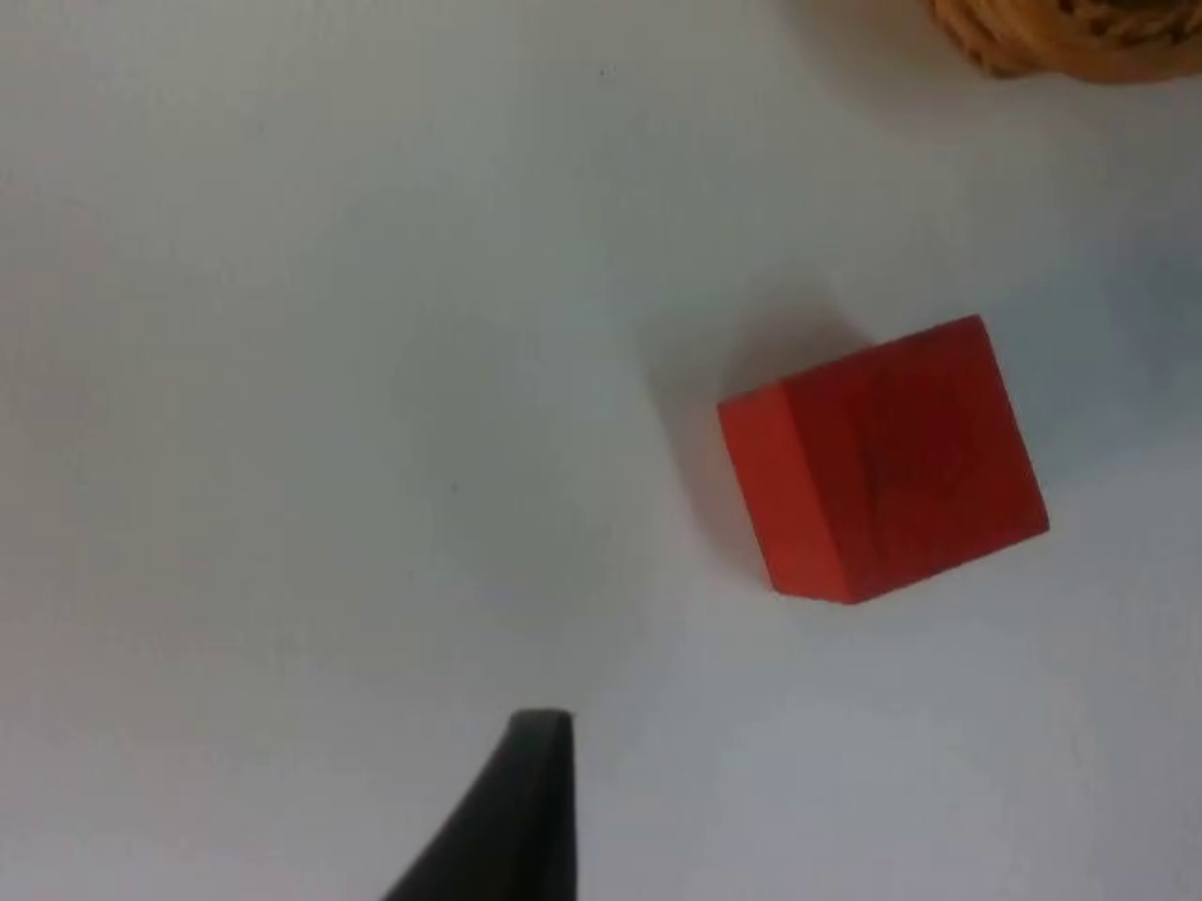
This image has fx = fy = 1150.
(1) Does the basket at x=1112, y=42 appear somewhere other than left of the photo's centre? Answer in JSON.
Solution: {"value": "yes"}
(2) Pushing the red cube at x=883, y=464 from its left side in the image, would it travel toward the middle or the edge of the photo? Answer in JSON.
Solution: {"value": "the edge"}
